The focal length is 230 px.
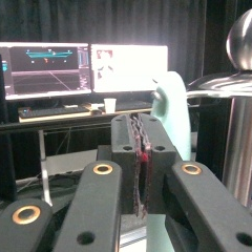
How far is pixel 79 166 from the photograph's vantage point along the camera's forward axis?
1.749 metres

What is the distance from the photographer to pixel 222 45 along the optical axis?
143.4 centimetres

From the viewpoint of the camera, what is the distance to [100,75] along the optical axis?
1623mm

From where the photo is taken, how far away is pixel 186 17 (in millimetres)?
2298

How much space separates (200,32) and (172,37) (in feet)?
1.135

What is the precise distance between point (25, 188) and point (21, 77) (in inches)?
40.31

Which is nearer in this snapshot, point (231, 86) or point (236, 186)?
point (231, 86)

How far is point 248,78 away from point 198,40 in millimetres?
2542

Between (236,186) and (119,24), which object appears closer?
(236,186)

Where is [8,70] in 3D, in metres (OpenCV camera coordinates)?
(-0.717, -0.338, 1.351)

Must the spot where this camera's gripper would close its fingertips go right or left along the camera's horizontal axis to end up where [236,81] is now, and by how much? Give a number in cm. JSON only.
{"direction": "right", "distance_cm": 5.7}

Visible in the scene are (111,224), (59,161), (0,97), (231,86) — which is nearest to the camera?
(111,224)

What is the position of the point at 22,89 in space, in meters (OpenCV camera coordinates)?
(-0.658, -0.230, 1.410)

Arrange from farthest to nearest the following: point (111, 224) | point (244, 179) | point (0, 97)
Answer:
point (0, 97)
point (244, 179)
point (111, 224)

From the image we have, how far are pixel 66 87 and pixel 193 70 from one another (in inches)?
58.99

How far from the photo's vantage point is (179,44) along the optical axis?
91.55 inches

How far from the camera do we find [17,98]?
140.6 centimetres

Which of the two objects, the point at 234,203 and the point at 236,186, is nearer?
the point at 234,203

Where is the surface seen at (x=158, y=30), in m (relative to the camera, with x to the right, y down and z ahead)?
(0.301, -0.913, 2.186)

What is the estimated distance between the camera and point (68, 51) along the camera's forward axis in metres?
1.491

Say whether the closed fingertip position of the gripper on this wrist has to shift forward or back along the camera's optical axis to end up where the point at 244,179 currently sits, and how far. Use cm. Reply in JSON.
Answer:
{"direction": "forward", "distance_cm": 3.8}

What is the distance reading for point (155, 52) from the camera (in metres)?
1.777

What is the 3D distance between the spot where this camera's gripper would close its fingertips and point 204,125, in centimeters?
151.0

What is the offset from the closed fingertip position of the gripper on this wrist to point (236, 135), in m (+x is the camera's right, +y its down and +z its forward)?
(0.067, -0.001, 0.034)

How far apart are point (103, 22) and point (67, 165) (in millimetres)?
1232

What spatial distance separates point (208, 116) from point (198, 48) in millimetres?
1225

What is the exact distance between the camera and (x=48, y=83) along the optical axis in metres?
1.476
